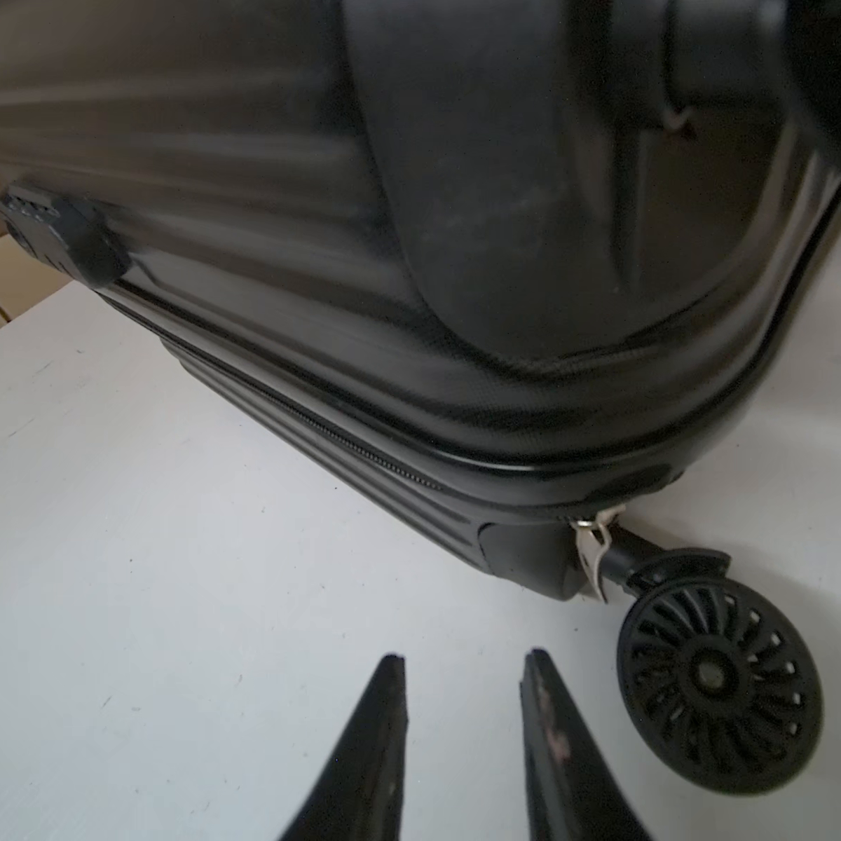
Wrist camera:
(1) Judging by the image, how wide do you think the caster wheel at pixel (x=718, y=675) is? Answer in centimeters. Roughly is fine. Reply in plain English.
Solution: About 6 cm.
